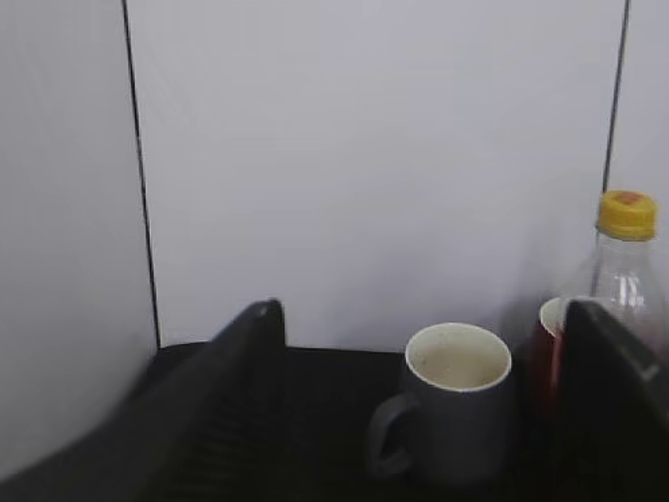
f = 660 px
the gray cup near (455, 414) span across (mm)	88
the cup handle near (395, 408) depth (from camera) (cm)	44.6
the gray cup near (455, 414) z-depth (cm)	43.3
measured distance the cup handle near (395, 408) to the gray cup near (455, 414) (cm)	4.1
